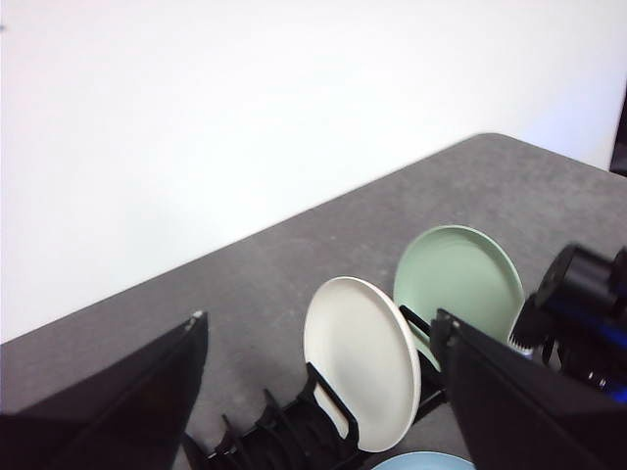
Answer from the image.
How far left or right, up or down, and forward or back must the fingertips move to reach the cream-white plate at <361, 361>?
0.050 meters right, 0.262 meters down, 0.339 meters forward.
